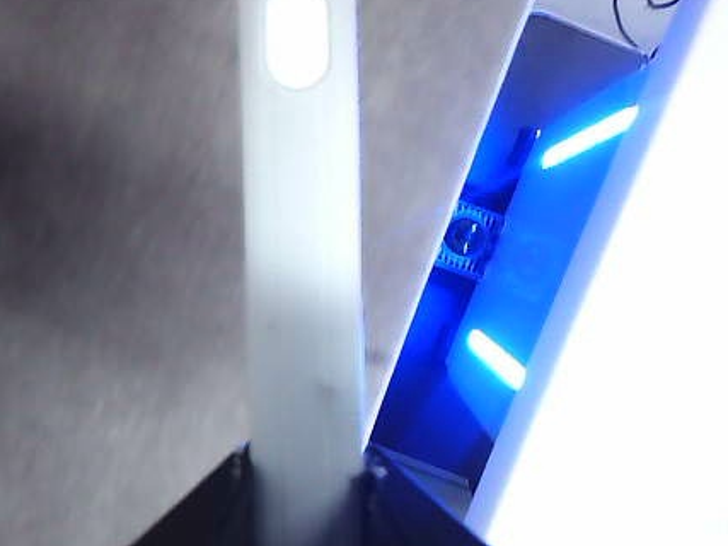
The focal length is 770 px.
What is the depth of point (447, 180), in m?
0.24
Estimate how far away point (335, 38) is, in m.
0.11
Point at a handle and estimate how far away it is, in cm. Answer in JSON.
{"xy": [299, 248], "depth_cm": 11.3}
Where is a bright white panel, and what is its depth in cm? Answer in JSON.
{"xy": [704, 333], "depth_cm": 25.4}
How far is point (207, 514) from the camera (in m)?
0.10
